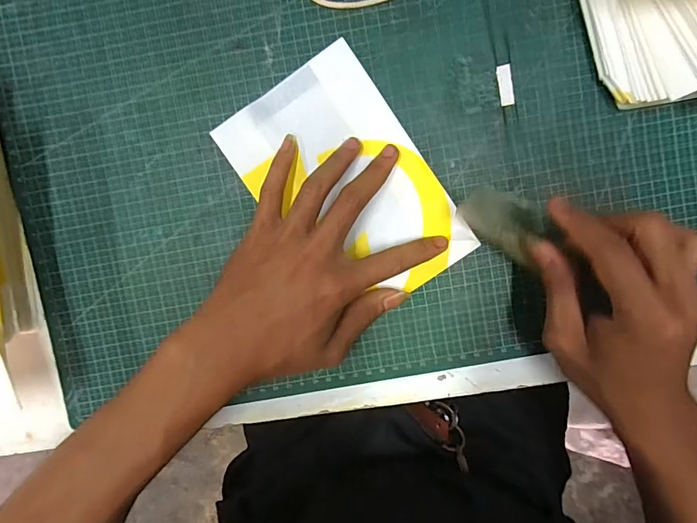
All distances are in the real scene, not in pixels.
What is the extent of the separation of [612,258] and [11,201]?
393 millimetres

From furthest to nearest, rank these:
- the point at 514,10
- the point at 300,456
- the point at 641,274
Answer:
the point at 300,456, the point at 514,10, the point at 641,274

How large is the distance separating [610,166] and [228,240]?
0.277m

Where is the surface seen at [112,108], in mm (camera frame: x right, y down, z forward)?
(-169, -110, 296)

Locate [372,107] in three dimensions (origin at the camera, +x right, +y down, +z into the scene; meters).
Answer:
(0.017, -0.109, 0.291)

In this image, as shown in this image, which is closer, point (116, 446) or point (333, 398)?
point (116, 446)

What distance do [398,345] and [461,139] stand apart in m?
0.155

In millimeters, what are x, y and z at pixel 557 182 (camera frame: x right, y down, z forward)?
(148, -56, 293)

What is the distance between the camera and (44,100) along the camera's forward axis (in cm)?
29.5

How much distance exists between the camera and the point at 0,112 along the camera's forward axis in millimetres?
292

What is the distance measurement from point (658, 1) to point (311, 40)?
22.5cm

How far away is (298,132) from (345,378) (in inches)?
7.16

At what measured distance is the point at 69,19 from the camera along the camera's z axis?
0.291 metres

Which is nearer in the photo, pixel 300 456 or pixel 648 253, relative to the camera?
pixel 648 253

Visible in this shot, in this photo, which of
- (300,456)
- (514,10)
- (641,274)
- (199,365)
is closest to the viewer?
(641,274)

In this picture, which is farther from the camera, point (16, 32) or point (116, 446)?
point (16, 32)

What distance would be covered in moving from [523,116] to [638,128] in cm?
8.1

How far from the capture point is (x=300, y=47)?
0.288 m

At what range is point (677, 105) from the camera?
28.6 centimetres

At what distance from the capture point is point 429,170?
293mm

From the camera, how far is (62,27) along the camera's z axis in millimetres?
292

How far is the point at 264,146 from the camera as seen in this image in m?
0.295

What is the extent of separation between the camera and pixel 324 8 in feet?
0.934
